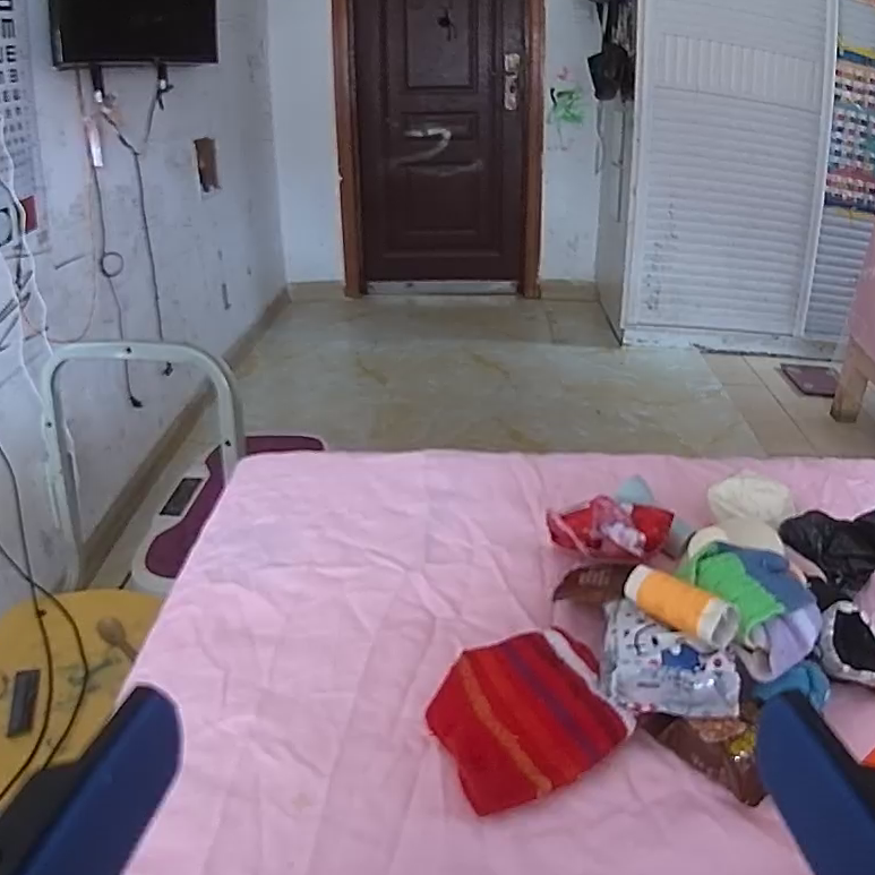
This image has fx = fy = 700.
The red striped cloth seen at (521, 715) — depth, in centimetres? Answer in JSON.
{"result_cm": 25.9}
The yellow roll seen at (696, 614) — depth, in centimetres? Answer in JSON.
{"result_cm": 24.8}
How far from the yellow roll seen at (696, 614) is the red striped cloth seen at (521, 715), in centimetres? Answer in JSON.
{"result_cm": 7.7}
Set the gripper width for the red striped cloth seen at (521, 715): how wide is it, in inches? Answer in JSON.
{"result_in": 2.5}
